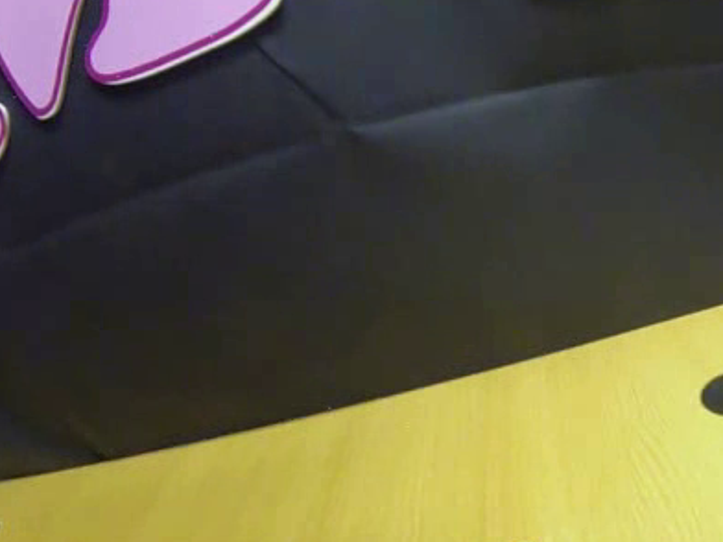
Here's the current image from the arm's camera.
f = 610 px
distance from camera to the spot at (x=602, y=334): 44 cm
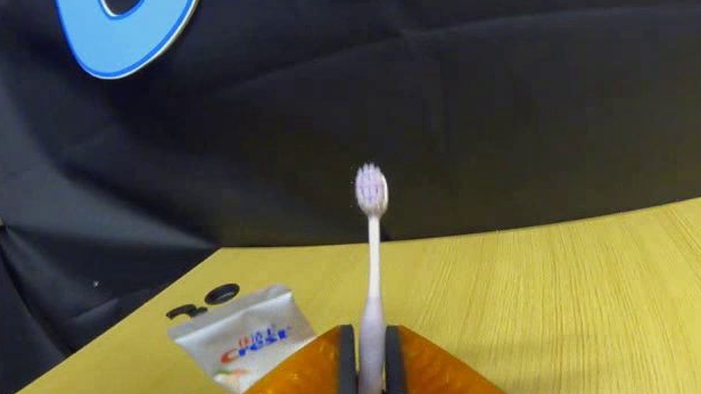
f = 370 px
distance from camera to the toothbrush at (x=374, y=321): 14 cm
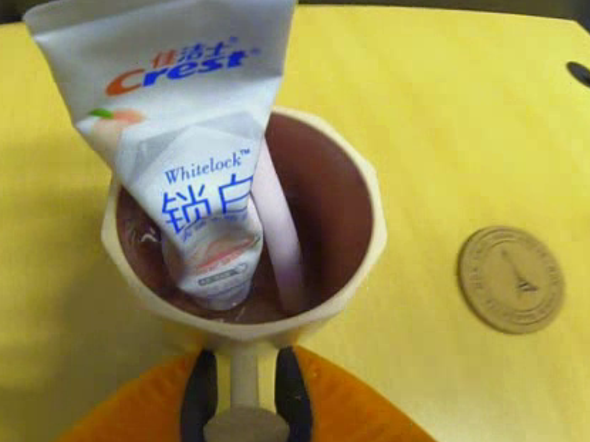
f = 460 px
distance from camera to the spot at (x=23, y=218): 25 cm
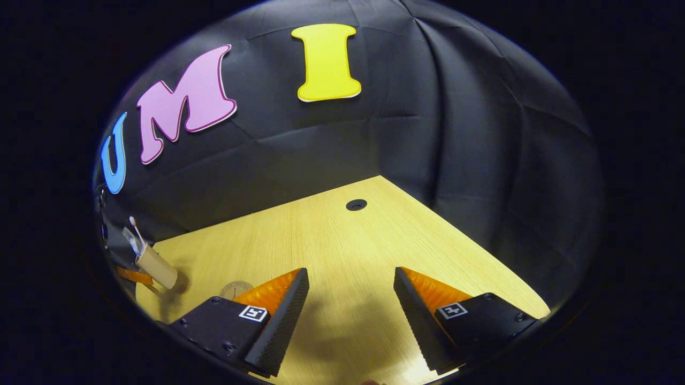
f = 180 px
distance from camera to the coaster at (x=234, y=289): 22 cm
